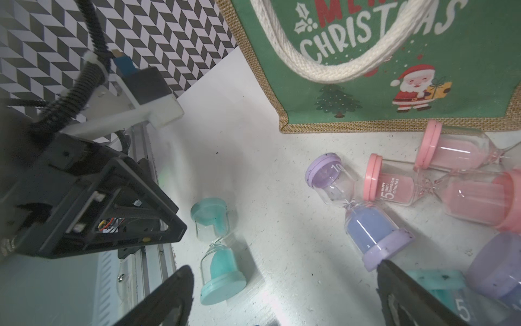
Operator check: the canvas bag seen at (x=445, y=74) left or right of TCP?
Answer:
right
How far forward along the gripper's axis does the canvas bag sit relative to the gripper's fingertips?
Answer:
0.111m
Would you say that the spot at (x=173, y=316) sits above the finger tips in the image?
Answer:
no
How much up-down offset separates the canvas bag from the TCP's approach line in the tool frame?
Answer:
up 0.088m
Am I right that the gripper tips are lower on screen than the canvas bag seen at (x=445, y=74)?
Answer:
yes
